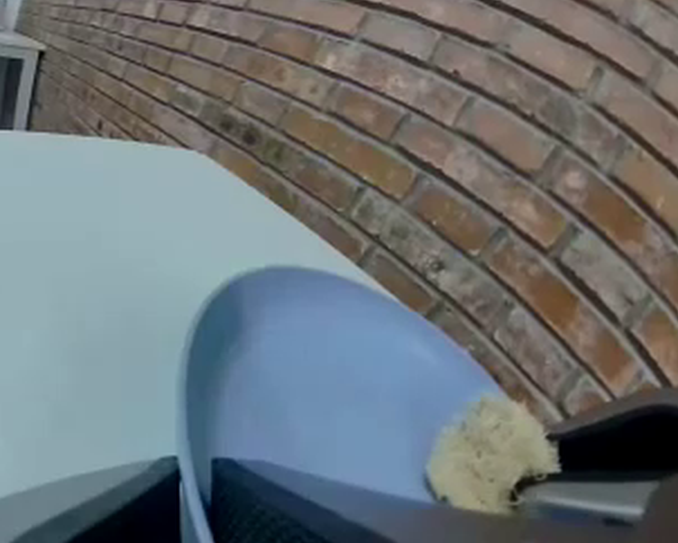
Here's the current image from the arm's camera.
Operator: Is the plate at (x=340, y=371) more in the foreground than pixel (x=21, y=32)?
Robot: Yes.
Operator: Give the depth of pixel (x=272, y=454) relative to the camera. Give it in centimetres. Just the number.
Robot: 13.5
Operator: how far between the plate at (x=340, y=371) and pixel (x=272, y=454)
Give it in centimetres. Just the number.
Robot: 7.2
Operator: how far away is pixel (x=55, y=81) from the camera in this shot
Give it in centimetres. Just the number.
Robot: 91.9
